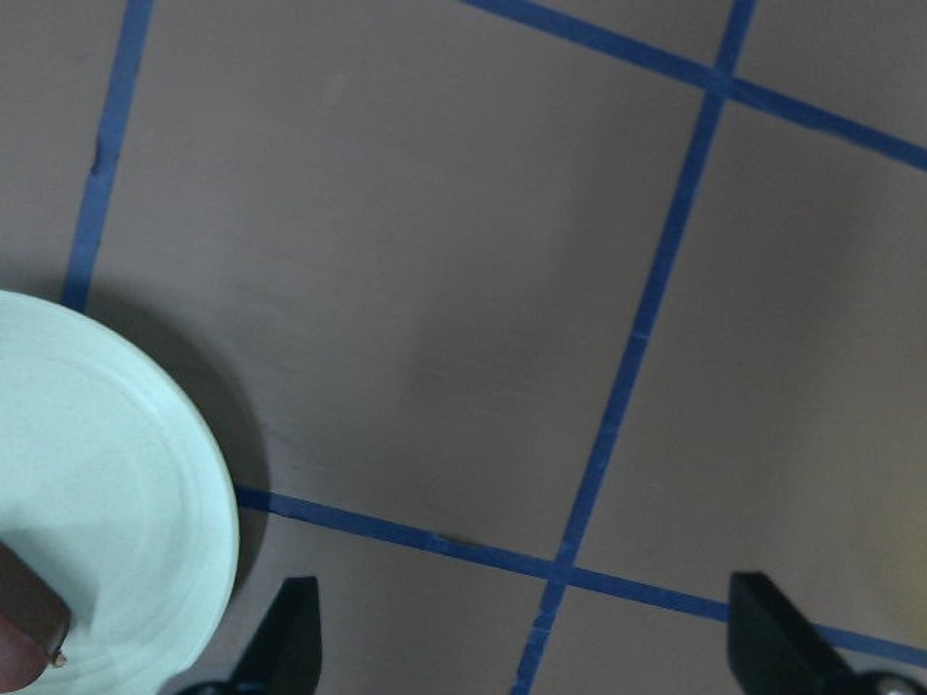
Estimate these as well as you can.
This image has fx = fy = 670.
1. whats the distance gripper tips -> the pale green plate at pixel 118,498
204 mm.
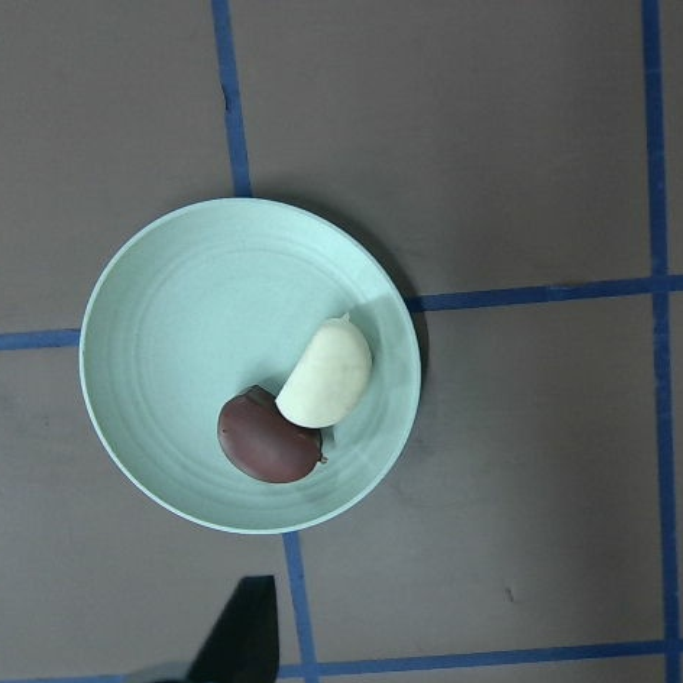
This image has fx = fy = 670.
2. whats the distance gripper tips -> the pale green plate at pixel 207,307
299 mm.
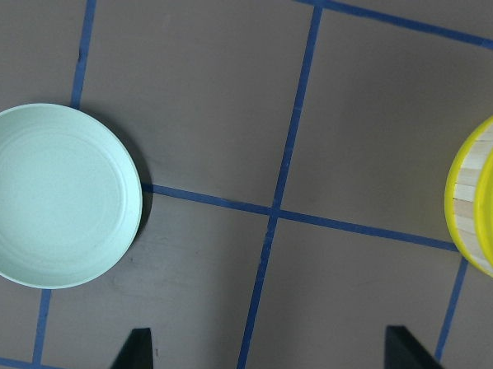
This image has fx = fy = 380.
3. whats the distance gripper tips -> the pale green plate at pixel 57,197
350 mm.
